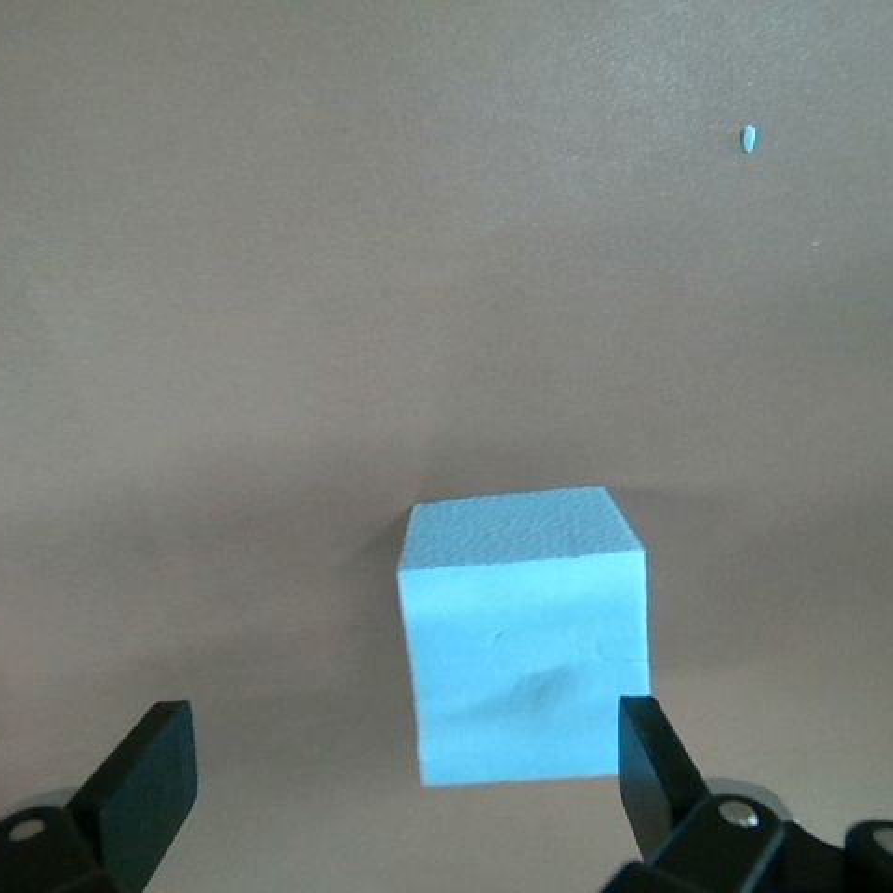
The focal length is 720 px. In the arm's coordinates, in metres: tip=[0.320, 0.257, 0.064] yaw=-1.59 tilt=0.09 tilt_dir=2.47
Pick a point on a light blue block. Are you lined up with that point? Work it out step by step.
Light blue block: at (521, 585)
Where the gripper would land: (414, 677)
Error right in the image ~ 0.027 m
Error up in the image ~ 0.026 m
Image right, in the arm's axes = (cos(yaw), sin(yaw)) = (cos(-1.59), sin(-1.59)) = (-0.019, -1.000)
Image up, in the arm's axes = (-sin(yaw), cos(yaw)) = (1.000, -0.019)
Move = error right * image right + error up * image up = 0.027 * (-0.019, -1.000) + 0.026 * (1.000, -0.019) = (0.025, -0.027) m
New position = tip + move = (0.320, 0.257) + (0.025, -0.027) = (0.345, 0.230) m
Distance to move = sqrt(0.025**2 + (-0.027)**2) = 0.037 m
Lined up (within 0.02 m)? 0.037 >= 0.02, so no
